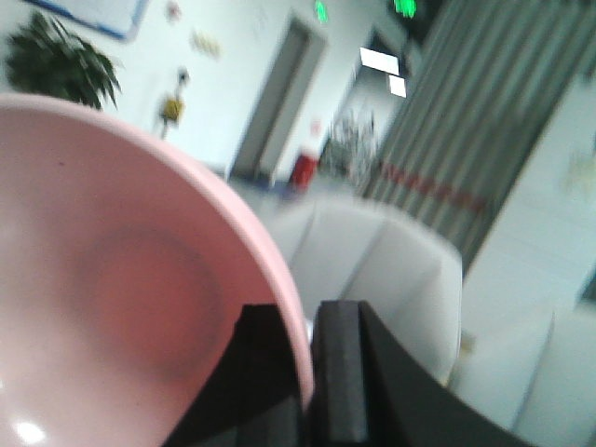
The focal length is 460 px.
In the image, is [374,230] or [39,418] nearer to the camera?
[39,418]

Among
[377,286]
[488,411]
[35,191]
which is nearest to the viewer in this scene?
[35,191]

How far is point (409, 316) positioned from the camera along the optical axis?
0.863m

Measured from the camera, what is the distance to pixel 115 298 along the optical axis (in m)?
0.153

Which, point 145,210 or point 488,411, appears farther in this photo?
point 488,411

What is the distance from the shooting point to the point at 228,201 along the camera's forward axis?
0.099 m

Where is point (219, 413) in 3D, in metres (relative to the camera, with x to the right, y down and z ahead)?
(-0.012, 0.032, 0.074)

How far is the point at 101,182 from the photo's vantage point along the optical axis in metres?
0.131

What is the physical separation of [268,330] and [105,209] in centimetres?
7.0

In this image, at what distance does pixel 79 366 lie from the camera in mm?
150

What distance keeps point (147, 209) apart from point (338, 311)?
0.067 meters

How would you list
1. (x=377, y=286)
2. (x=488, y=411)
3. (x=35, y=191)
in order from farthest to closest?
(x=377, y=286)
(x=488, y=411)
(x=35, y=191)

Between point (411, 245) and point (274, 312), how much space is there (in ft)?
2.838

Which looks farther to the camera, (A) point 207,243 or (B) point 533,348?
(B) point 533,348

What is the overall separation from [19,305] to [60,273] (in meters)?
0.015

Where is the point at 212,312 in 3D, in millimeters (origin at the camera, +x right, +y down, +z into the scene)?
(-27, 32, 148)

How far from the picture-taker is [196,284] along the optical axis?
14.8cm

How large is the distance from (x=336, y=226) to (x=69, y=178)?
2.865 ft

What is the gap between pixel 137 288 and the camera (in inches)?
5.97

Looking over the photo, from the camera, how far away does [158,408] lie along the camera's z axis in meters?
0.149

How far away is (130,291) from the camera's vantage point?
0.499 ft

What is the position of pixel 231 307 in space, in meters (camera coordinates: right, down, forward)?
(-0.020, 0.030, 0.145)
